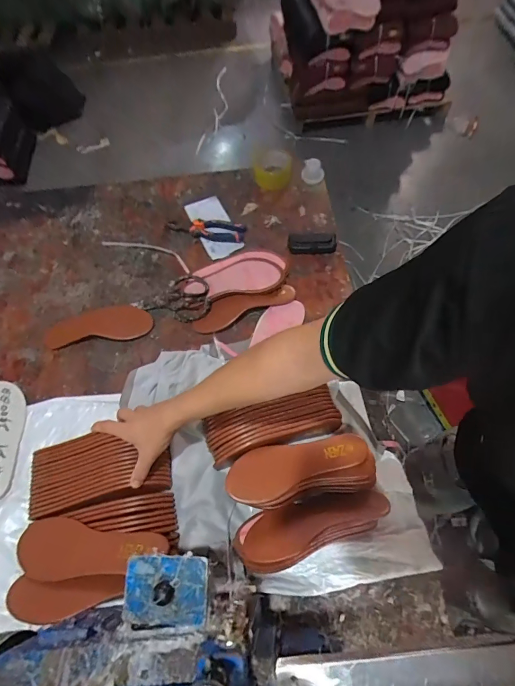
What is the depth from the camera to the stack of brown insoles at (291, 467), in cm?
58.9
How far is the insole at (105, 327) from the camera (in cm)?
78.7
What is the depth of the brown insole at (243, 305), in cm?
78.2
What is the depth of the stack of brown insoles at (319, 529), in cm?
57.0
